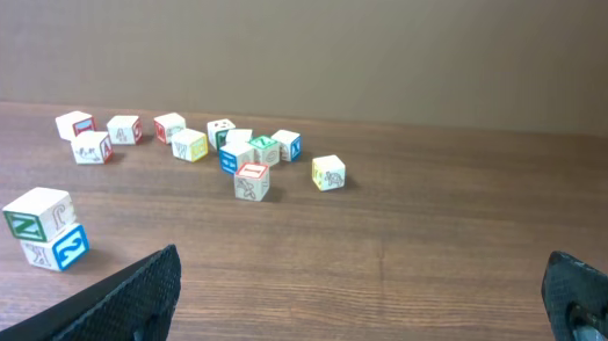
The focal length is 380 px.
If someone who confuses left with right were asked to point at the object on the right here, which would they point at, the pale wooden cube at (x=38, y=213) or the bee cube at (x=188, y=139)?
the pale wooden cube
Which of the bee cube at (x=188, y=139) or the pale wooden cube at (x=38, y=213) has the larger y coordinate if y increases upward in the image?
the bee cube
Gripper's leading side when heading for the bee cube at (x=188, y=139), camera view: left or right?
left
Is a leftward sweep from the image centre the one that risks meeting the pale wooden cube at (x=38, y=213)?
yes
